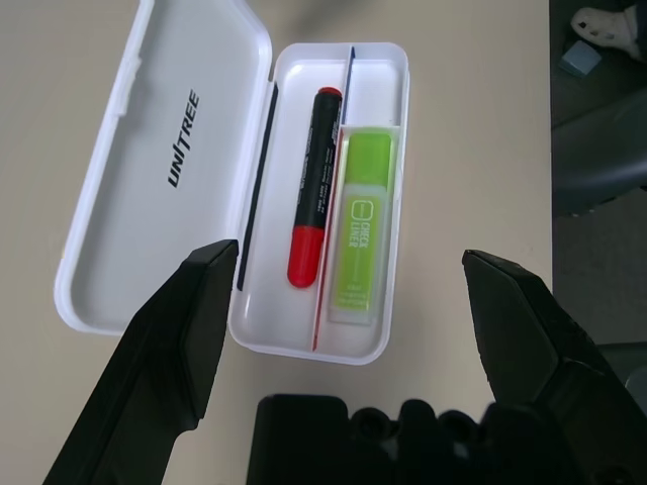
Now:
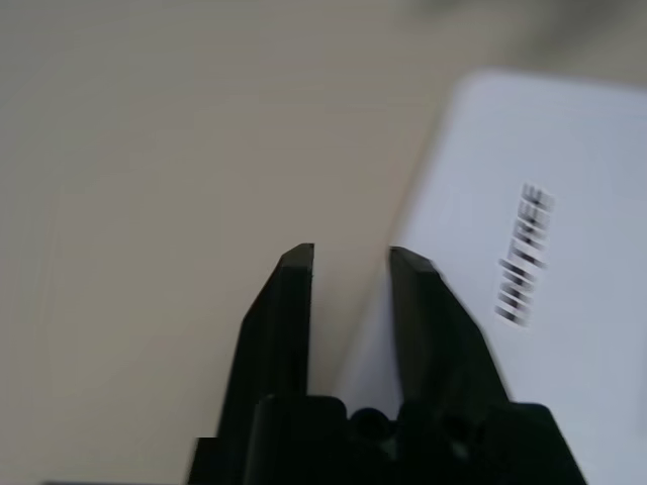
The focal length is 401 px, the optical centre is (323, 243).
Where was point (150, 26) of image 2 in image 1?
out of view
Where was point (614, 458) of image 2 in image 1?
[390, 276]
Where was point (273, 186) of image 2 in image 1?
hidden
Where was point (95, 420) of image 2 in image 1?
[82, 362]
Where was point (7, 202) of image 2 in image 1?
out of view
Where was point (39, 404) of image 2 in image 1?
[36, 367]
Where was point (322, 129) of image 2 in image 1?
hidden
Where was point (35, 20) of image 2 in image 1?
out of view
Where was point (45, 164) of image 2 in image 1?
out of view
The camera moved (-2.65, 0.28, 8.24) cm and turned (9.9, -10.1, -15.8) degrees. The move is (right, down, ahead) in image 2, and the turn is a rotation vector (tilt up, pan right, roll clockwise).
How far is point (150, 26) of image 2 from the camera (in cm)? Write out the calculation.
In image 1: out of view, so can't triangulate
Depth by eye ≈ 32.7 cm
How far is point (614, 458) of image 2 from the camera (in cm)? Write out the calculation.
In image 1: (390, 276)
Lens distortion: small
Without the rotation = (390, 276) rotated by (-9.9, 10.1, 15.8) degrees = (446, 379)
Shift in x = 446 - 614 = -168 px
Pixels from centre = 446 - 323 = 123 px
Depth = (focal length * move right - pixels from centre * move ahead) / shift = (401 * (-2.65) - 123 * 8.24) / (-168) = (-1062.65 - 1013.52) / (-168) = -2076.17 / (-168) = 12.4 cm
